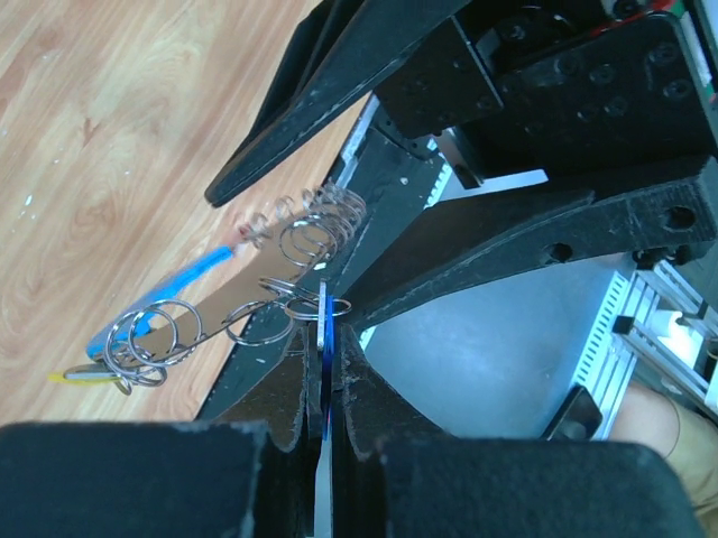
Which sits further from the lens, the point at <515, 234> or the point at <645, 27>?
The point at <515, 234>.
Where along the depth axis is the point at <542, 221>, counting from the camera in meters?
0.147 metres.
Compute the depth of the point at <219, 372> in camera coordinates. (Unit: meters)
0.455 metres.
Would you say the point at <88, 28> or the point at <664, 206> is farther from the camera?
The point at <88, 28>.
